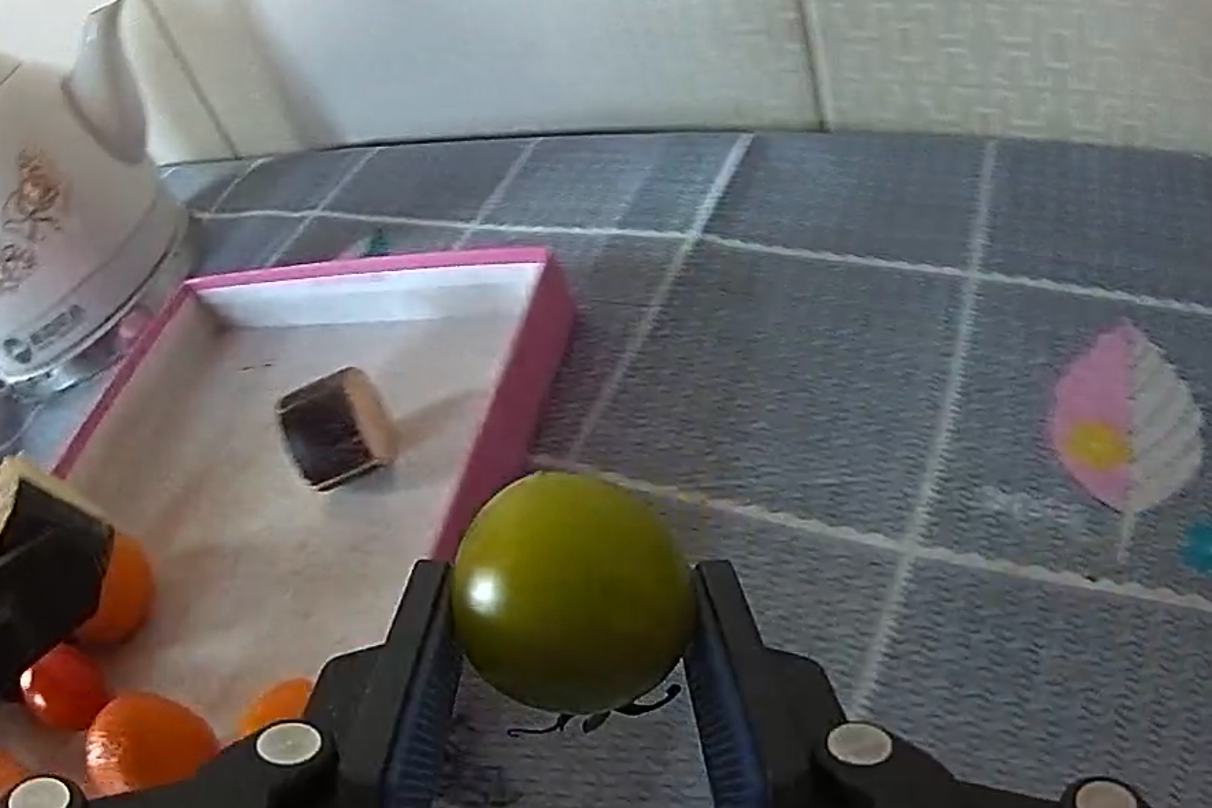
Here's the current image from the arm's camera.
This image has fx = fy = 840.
Input: Suppose we store range-from-camera for the green round fruit at (570, 579) and the red tomato at (59, 685). Which gets the maximum of the two ranges, the red tomato at (59, 685) or the green round fruit at (570, 579)?
Output: the red tomato
Input: In a camera frame with z pointing forward, is the z-offset from the red tomato at (59, 685) to the green round fruit at (570, 579) negative or positive?
Output: negative
